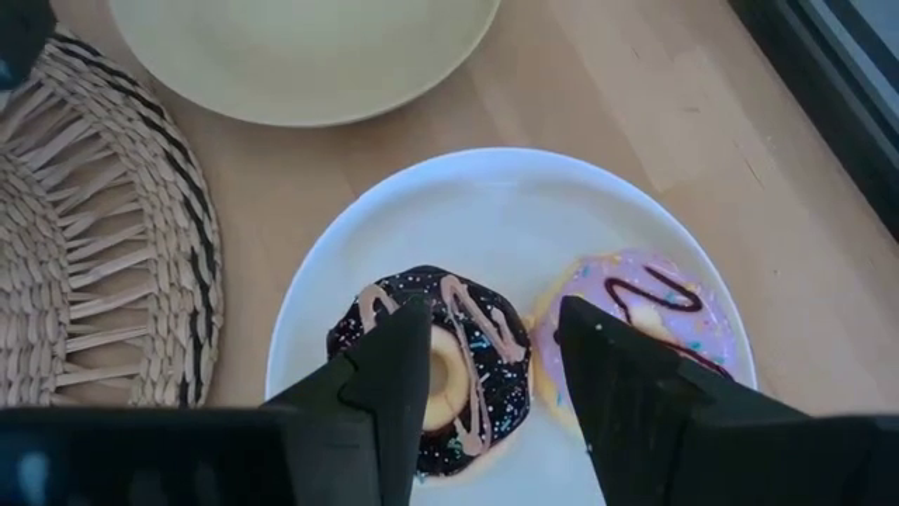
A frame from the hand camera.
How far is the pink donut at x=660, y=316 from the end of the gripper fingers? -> Distance is 10.5 cm.
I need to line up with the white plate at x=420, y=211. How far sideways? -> 2.3 cm to the left to line up with the white plate at x=420, y=211.
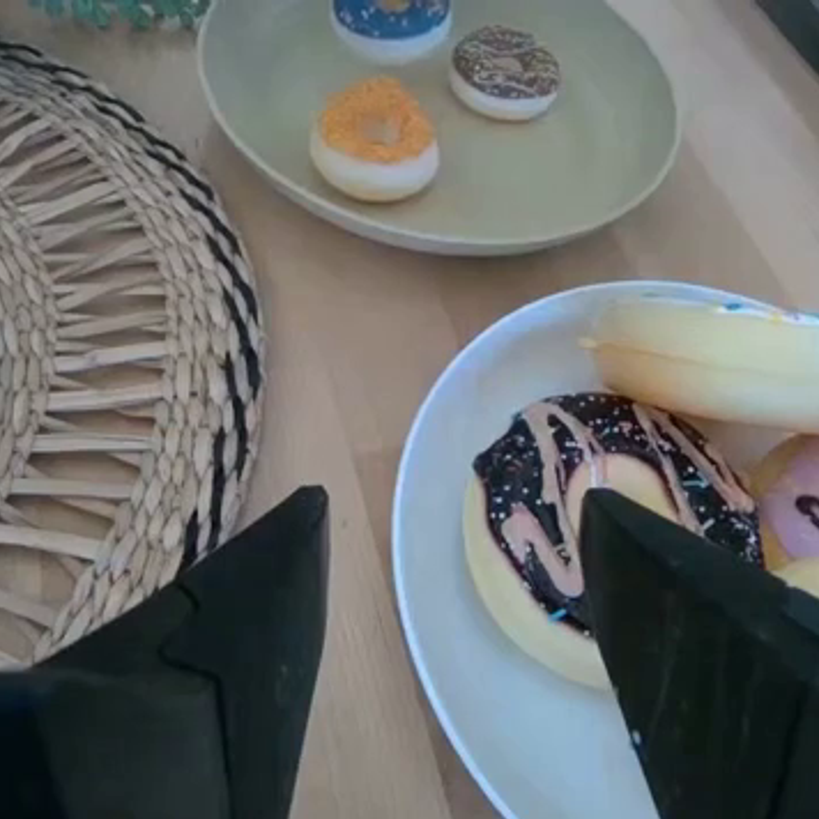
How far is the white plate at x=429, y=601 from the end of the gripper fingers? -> Distance is 9.4 cm.
